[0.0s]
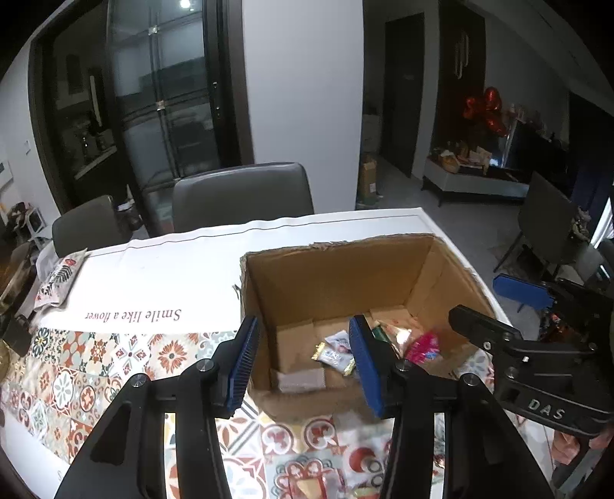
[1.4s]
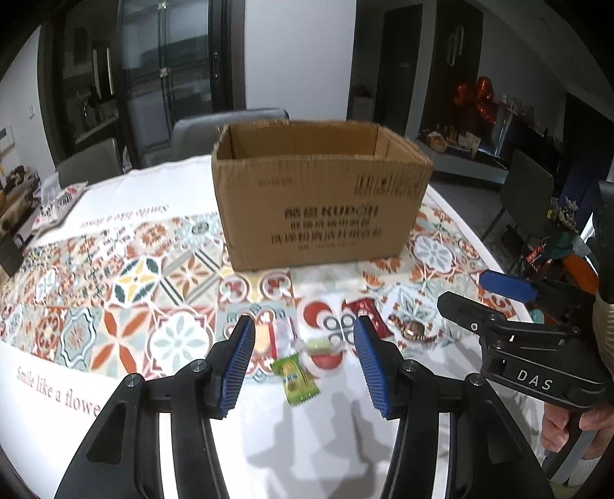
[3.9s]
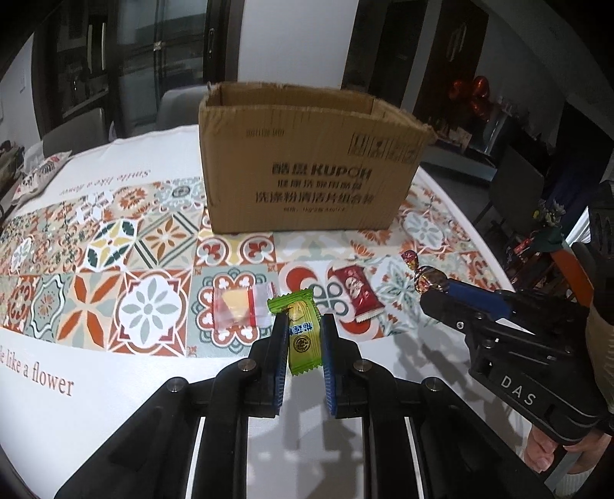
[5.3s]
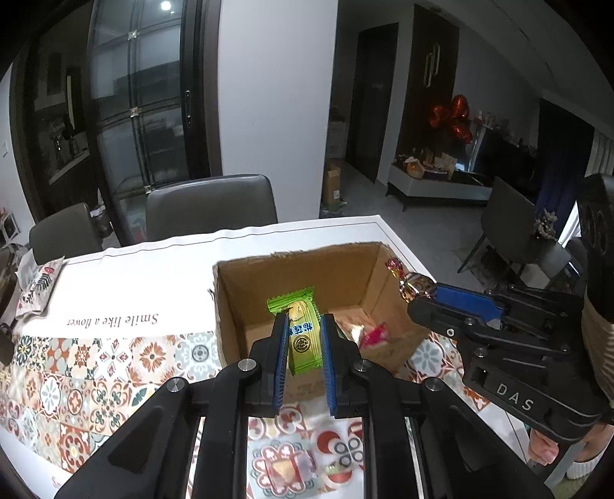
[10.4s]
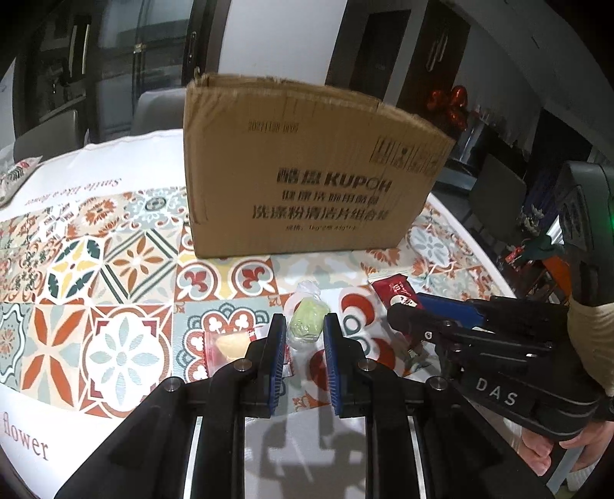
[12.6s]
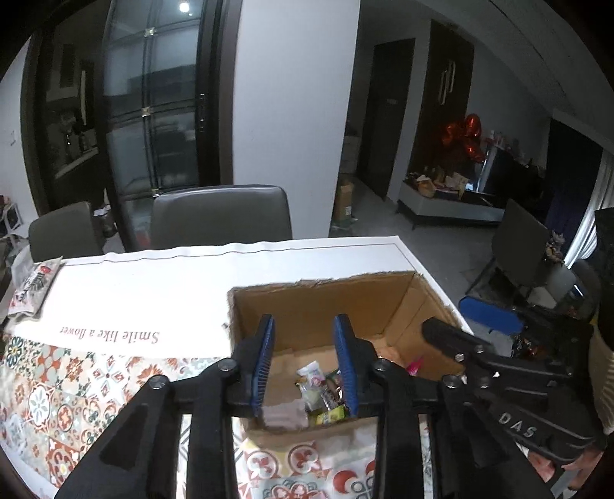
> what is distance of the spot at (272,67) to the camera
Depth: 83.8 centimetres.
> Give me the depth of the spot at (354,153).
I'd say 318.5 centimetres.
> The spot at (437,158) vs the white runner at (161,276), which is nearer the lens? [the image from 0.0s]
Looks like the white runner at (161,276).
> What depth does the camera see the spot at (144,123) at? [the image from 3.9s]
107.7 centimetres, roughly.
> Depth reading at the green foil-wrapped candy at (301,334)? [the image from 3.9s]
Approximately 12.5 centimetres.
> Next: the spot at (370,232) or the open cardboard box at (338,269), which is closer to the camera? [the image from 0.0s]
It looks like the open cardboard box at (338,269) is nearer.
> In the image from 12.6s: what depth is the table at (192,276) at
44.8 centimetres, roughly.
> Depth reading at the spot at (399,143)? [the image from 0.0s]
It's 254.6 centimetres away.
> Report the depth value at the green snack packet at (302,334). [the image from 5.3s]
12.5 centimetres, roughly.
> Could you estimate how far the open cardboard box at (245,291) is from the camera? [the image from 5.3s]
About 31.2 centimetres.
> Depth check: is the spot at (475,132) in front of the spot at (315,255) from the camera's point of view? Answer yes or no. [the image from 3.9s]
No
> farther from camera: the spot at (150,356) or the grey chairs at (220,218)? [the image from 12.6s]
The grey chairs at (220,218) is further away.
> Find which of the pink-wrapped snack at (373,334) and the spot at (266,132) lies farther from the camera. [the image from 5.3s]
Probably the spot at (266,132).
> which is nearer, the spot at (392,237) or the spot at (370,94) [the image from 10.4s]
The spot at (392,237) is the nearer one.
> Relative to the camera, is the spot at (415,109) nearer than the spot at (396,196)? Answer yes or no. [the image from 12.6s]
Yes
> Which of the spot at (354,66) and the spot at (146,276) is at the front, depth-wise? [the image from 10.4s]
The spot at (146,276) is in front.
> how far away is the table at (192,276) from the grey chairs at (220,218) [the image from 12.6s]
I'd say 17.6 centimetres.
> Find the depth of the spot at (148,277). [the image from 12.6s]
Roughly 43.1 centimetres.
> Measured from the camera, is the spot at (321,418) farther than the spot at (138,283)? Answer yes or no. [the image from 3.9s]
No
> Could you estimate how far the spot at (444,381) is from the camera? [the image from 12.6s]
I'd estimate 6.4 centimetres.
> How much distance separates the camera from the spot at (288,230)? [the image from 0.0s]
Close to 52.7 centimetres.
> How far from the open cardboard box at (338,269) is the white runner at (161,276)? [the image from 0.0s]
I get 37.3 centimetres.
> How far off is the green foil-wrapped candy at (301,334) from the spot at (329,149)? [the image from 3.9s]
roughly 16.3 centimetres
